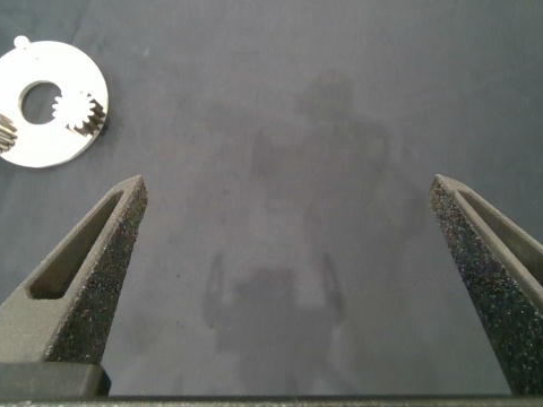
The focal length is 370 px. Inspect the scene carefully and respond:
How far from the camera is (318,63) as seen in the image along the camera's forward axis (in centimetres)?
39.7

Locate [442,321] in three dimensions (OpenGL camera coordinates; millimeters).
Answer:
(163, -113, -357)

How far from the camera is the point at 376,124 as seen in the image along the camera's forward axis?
0.387m

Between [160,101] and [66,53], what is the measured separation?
0.387 feet

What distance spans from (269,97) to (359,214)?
15.3cm

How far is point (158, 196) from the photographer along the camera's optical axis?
14.59 inches

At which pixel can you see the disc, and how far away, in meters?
(40, 88), 0.387 meters

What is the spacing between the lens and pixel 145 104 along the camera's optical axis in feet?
1.267

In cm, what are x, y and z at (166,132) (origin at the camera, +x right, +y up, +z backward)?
(-11.0, 7.5, -38.2)

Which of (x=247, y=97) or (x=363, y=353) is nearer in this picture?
(x=363, y=353)

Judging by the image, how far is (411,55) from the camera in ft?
1.311

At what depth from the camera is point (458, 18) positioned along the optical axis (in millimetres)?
408

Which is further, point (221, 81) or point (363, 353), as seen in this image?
point (221, 81)

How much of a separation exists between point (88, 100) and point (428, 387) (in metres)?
0.424

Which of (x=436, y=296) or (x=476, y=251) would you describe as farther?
(x=436, y=296)

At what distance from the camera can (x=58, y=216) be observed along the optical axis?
0.365 meters

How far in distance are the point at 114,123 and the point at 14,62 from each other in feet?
0.437

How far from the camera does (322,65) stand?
0.396m
